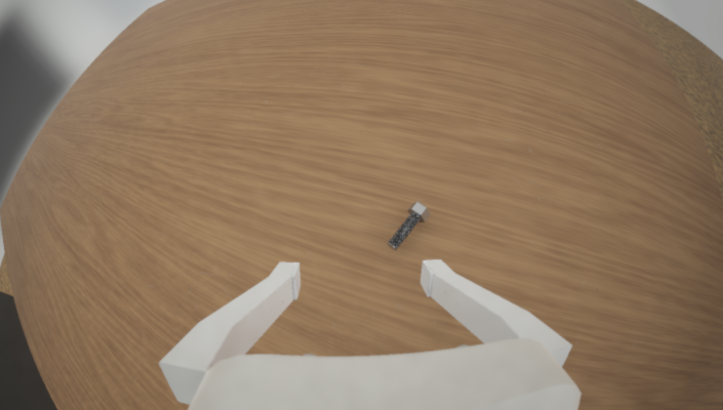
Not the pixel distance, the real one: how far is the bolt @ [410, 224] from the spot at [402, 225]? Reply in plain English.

In the real scene, the bolt @ [410, 224] and the spot at [402, 225] are separated by 0.5 cm, point to point.

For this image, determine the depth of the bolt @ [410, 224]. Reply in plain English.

From the viewpoint of this photo, the bolt @ [410, 224] is 18.0 cm away.

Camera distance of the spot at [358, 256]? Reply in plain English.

The spot at [358, 256] has a depth from the camera of 18.5 cm.

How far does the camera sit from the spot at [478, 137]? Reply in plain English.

Measured from the camera, the spot at [478, 137] is 21.5 cm away.

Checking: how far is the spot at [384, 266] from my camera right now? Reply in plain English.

From where the picture was taken, the spot at [384, 266] is about 18.0 cm away.

